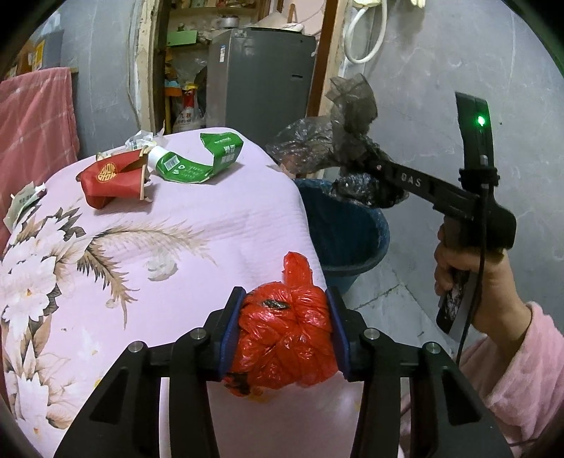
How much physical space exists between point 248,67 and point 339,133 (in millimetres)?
984

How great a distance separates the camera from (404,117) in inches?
23.40

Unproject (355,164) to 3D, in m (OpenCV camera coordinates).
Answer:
(0.075, -0.076, 0.208)

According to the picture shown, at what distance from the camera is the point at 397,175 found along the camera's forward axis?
14.9 cm

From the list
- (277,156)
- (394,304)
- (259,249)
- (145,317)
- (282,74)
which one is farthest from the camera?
(282,74)

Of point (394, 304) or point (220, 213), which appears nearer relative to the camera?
point (220, 213)

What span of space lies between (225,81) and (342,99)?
992mm

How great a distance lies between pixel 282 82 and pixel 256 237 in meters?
1.117

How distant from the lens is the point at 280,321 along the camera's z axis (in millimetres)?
94

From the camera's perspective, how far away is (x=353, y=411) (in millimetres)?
97

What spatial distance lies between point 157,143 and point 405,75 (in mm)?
797

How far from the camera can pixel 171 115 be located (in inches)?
48.93

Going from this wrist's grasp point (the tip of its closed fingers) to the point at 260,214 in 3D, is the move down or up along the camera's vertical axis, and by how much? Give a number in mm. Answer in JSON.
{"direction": "up", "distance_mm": 57}

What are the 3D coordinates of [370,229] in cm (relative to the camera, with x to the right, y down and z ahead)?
(18.6, -1.6, 43.3)

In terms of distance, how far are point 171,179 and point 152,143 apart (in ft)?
0.462

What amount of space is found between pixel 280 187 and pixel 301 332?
17.5cm

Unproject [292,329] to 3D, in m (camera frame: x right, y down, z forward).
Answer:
(0.004, 0.042, 0.093)

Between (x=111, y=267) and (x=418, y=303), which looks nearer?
(x=111, y=267)

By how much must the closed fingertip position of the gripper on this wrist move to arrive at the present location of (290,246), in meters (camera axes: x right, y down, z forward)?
(0.007, -0.027, 0.065)

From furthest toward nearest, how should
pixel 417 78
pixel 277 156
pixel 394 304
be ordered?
pixel 394 304, pixel 417 78, pixel 277 156

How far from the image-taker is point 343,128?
0.182 metres

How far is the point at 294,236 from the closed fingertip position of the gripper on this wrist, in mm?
80

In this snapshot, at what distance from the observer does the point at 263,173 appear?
25.5 cm

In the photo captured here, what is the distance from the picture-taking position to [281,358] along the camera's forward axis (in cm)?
8.6

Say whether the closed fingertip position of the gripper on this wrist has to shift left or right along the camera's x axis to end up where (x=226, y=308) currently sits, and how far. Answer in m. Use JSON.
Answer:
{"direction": "left", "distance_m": 0.026}

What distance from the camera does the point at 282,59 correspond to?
0.841 m
